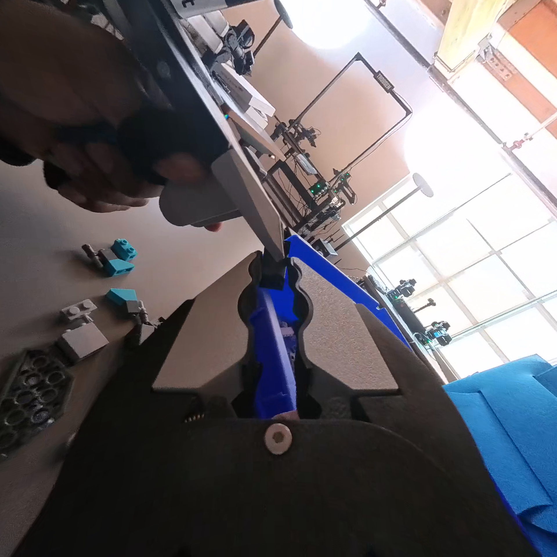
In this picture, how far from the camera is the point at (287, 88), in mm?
3579
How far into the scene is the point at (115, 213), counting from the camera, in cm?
21.6
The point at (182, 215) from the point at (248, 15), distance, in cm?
518.6
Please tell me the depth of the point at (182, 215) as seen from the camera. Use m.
0.136
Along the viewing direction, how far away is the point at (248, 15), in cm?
351.4
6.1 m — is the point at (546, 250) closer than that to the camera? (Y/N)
Y
